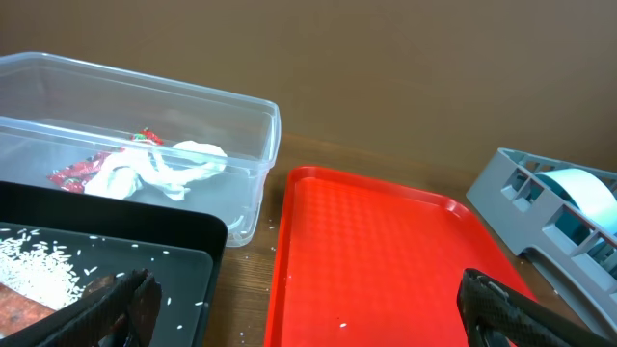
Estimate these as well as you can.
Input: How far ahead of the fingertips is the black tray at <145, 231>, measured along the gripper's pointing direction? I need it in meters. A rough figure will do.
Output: 0.17
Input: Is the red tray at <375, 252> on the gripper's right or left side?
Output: right
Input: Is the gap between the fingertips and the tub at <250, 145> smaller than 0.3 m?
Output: No
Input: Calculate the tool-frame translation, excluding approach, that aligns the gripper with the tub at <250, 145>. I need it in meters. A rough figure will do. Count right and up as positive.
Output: -0.09, -0.09
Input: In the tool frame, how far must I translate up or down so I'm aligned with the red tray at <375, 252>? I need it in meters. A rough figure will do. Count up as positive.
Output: -0.18
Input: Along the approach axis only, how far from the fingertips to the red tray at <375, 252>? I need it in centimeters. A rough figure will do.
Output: 22
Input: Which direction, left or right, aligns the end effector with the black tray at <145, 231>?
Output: left
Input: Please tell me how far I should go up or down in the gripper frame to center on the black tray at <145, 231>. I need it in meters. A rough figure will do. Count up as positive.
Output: -0.11
